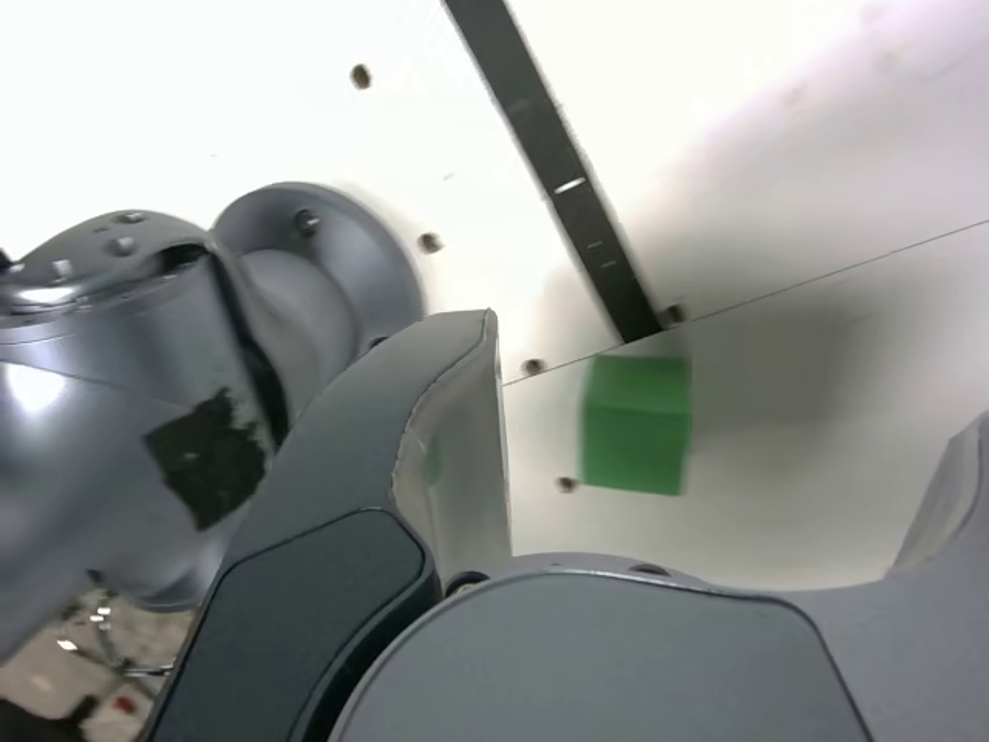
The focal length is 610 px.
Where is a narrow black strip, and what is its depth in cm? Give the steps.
Pixel: (489, 31)
Edges: (537, 174), (577, 153)
Apparent size = sqrt((577 - 537)^2 + (174 - 153)^2) = 45 px
Actual size ≈ 1.6 cm
Depth = focal length * actual size / apparent size = 610 * 1.6 / 45 = 21.7 cm
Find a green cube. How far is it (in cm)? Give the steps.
Pixel: (637, 398)
Edges: (634, 490), (637, 357)
Apparent size = sqrt((637 - 634)^2 + (490 - 357)^2) = 133 px
Actual size ≈ 5.4 cm
Depth = focal length * actual size / apparent size = 610 * 5.4 / 133 = 24.8 cm
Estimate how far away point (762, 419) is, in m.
0.252
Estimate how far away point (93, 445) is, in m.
0.163
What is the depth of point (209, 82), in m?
0.241
